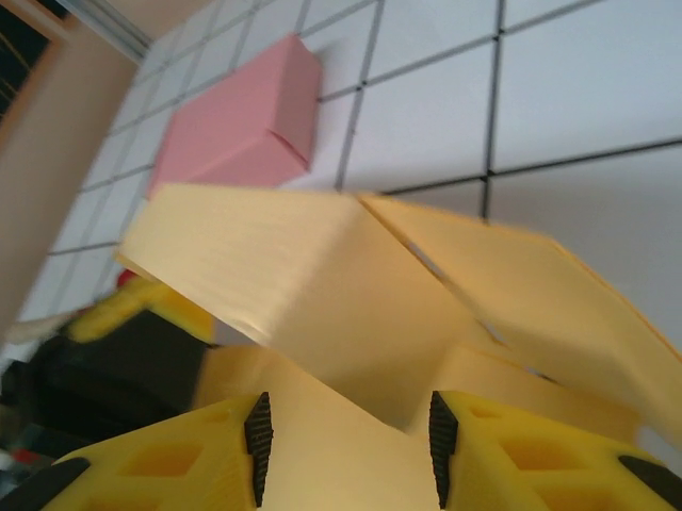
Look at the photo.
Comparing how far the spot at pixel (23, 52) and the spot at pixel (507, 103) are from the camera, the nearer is the spot at pixel (507, 103).
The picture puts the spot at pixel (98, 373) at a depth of 0.17 metres.
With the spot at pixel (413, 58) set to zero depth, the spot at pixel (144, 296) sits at -0.09 metres.
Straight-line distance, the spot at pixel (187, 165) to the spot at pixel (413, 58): 0.19 metres.
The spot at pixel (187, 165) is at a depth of 0.33 metres.
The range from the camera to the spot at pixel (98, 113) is 0.71 metres.
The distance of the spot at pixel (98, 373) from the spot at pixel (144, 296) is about 0.04 metres.
